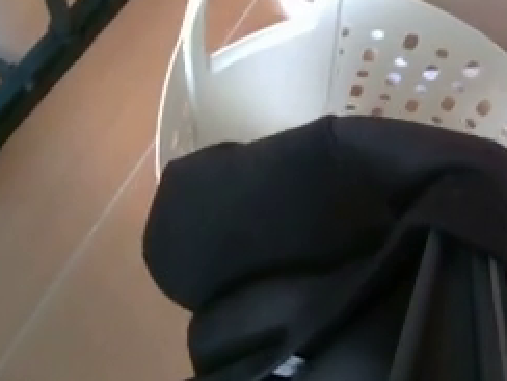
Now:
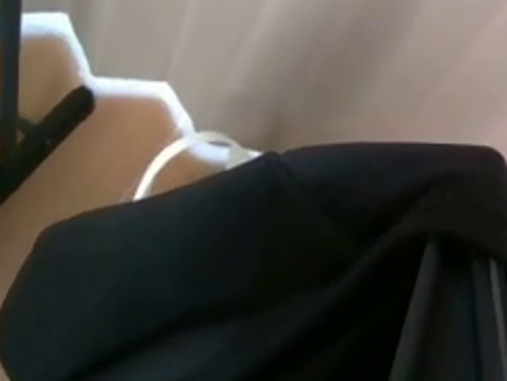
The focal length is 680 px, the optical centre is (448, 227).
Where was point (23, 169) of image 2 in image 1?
[86, 30]
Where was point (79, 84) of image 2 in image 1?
out of view
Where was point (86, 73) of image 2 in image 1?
out of view
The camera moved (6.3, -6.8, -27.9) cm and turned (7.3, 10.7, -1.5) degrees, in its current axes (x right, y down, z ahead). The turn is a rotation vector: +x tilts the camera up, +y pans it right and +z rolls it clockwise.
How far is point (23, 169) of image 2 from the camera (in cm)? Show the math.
In image 1: (86, 30)
Lens distortion: too large to triangulate
Depth ≈ 104.9 cm
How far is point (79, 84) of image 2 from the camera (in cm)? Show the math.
In image 1: out of view, so can't triangulate
Depth ≈ 116.8 cm
